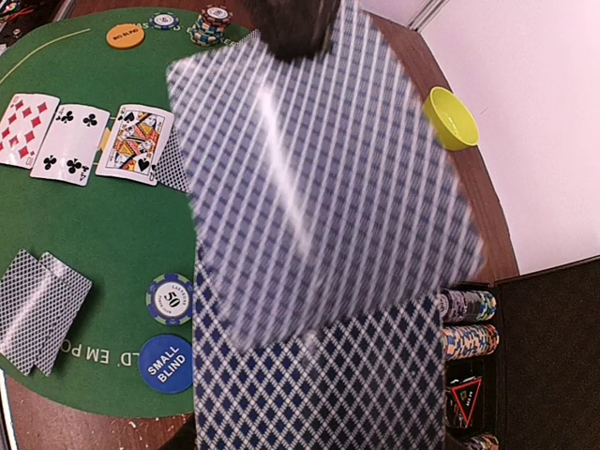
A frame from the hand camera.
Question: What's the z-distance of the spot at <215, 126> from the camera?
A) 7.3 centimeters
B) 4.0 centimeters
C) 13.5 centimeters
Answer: A)

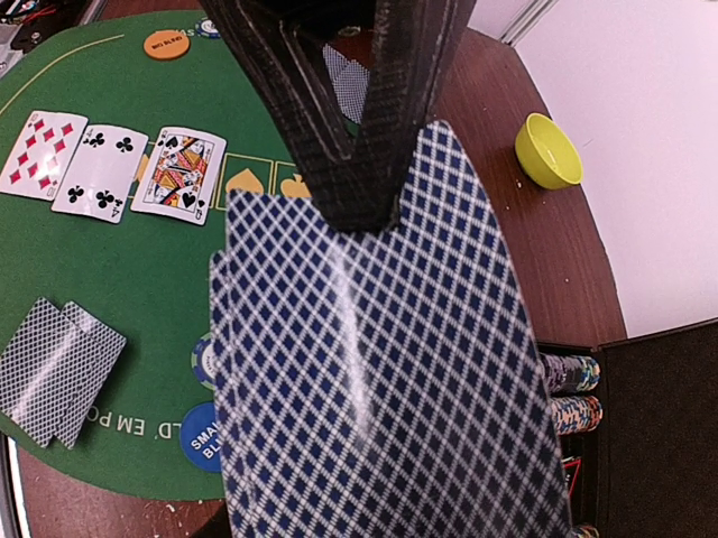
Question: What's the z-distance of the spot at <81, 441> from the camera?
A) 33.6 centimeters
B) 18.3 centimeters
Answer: B)

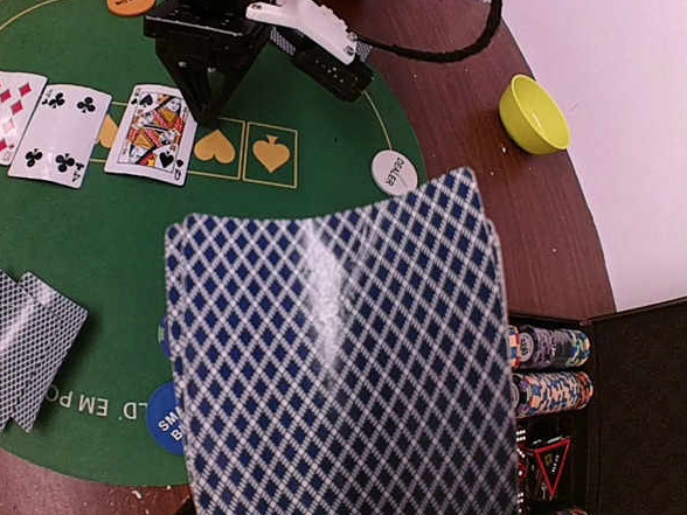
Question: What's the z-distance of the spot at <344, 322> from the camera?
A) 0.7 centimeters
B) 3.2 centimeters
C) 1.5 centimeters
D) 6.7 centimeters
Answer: D)

